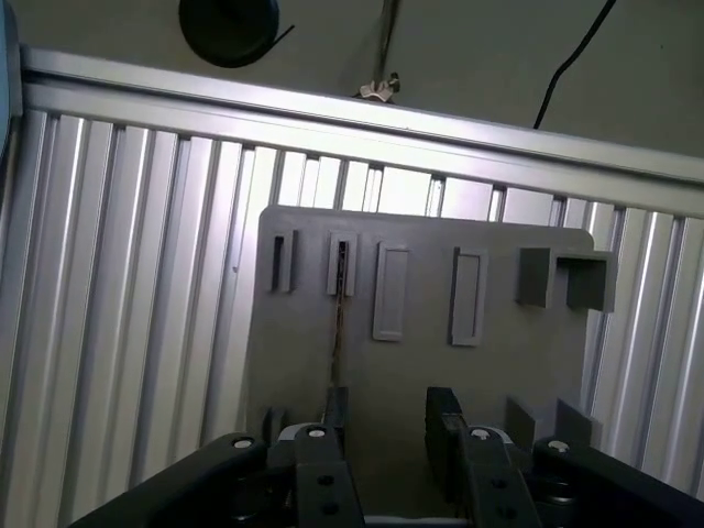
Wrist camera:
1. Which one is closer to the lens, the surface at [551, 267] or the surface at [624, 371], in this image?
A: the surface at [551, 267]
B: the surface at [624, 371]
A: the surface at [551, 267]
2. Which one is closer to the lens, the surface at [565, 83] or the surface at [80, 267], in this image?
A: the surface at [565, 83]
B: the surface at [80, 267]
B: the surface at [80, 267]
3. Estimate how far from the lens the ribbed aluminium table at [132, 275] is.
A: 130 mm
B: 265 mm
B: 265 mm
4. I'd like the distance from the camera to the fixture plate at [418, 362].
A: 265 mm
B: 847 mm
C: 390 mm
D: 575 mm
A: 265 mm
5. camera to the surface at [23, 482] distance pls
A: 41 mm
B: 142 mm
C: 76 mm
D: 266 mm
D: 266 mm
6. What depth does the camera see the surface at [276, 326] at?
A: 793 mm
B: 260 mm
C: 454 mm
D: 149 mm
B: 260 mm
